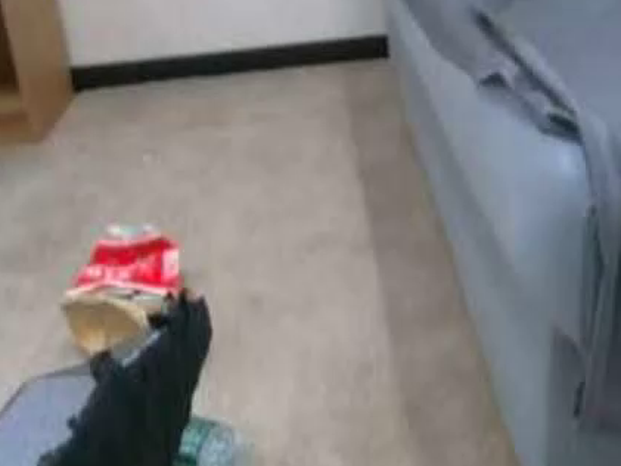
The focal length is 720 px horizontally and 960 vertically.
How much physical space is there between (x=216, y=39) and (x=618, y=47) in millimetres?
1451

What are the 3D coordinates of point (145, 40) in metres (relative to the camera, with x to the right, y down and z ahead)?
(-0.407, -0.365, 1.998)

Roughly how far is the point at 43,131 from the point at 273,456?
115.9 centimetres

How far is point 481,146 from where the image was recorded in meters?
0.67

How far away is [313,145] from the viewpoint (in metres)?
1.56

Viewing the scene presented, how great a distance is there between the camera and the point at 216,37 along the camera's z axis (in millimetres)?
1995

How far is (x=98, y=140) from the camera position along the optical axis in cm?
169.7

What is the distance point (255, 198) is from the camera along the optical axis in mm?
1372

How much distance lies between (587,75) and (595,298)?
0.17 m

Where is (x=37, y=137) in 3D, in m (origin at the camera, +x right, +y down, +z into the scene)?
(-0.587, -0.151, 1.747)

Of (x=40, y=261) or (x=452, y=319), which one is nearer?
(x=452, y=319)

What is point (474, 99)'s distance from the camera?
2.316 feet

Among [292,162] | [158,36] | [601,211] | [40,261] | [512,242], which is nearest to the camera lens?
[601,211]

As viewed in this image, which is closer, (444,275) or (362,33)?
(444,275)

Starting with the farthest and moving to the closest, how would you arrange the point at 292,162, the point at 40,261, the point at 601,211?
the point at 292,162 > the point at 40,261 > the point at 601,211

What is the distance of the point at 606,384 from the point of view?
1.669ft

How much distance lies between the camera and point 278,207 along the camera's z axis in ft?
4.36

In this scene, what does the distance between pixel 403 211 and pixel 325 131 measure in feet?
1.30

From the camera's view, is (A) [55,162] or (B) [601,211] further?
(A) [55,162]

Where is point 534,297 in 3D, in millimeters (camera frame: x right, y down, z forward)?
(183, 38, 562)

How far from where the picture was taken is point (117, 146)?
166.8cm

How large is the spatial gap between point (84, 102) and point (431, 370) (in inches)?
51.50

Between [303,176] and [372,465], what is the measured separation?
2.349 feet
